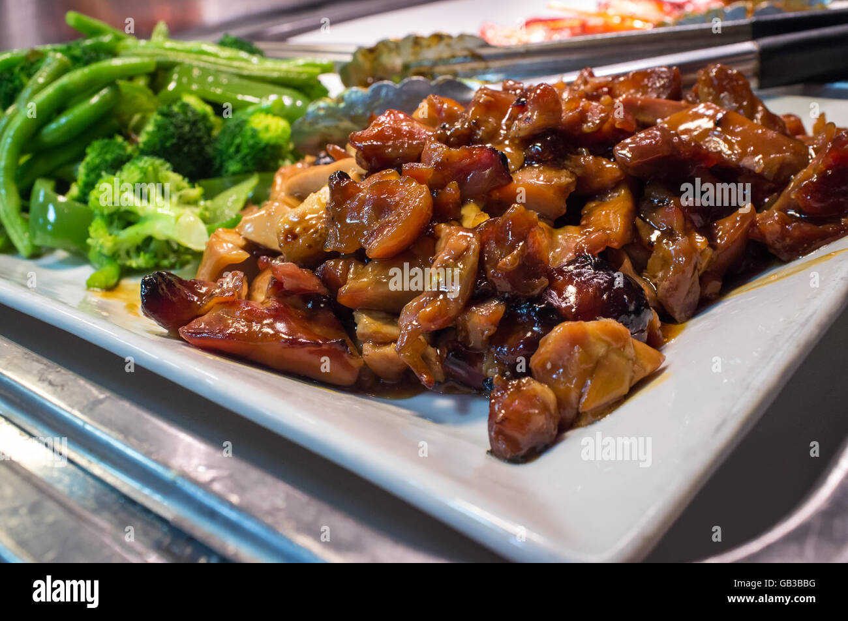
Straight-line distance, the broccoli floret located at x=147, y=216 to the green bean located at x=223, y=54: 13 centimeters.
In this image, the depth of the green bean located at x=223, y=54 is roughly 42 centimeters.
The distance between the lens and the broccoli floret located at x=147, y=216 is 32 centimeters.
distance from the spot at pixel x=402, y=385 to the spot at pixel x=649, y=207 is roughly 8 centimeters
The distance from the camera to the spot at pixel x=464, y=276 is 21 centimeters.
